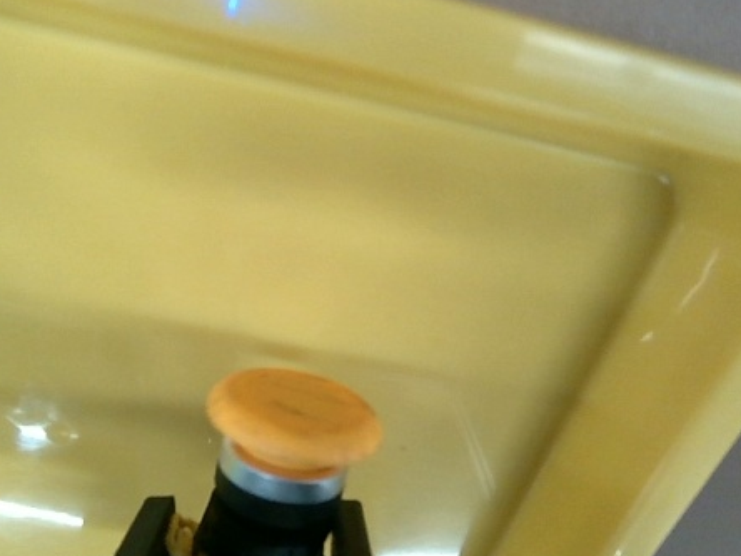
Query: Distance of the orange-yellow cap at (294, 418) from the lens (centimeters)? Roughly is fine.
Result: Looks like 14 cm.
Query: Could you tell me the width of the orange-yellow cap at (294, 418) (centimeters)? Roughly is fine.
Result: Around 4 cm across.
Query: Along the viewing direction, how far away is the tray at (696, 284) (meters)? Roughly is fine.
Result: 0.15 m.
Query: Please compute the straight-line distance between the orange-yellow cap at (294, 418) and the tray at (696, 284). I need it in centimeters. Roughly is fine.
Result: It comes to 10 cm.
